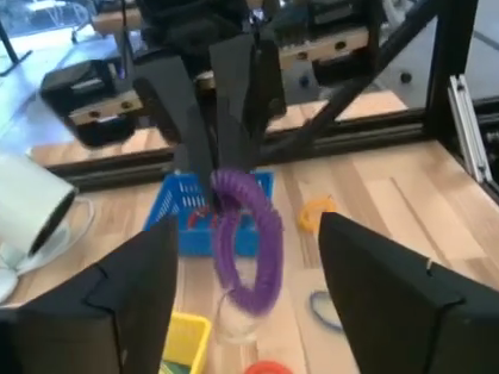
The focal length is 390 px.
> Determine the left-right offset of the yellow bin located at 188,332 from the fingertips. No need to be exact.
4 centimetres left
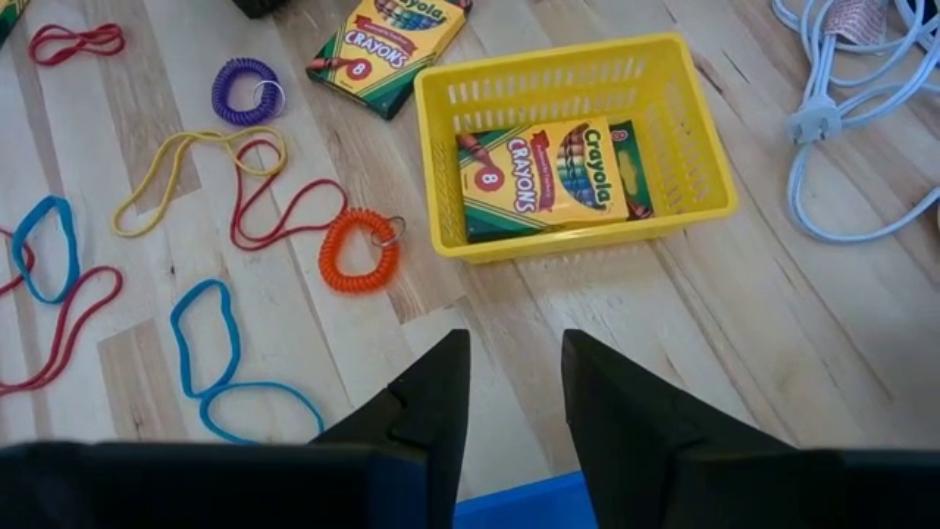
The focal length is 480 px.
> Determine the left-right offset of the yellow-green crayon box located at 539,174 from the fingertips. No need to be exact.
3 centimetres right
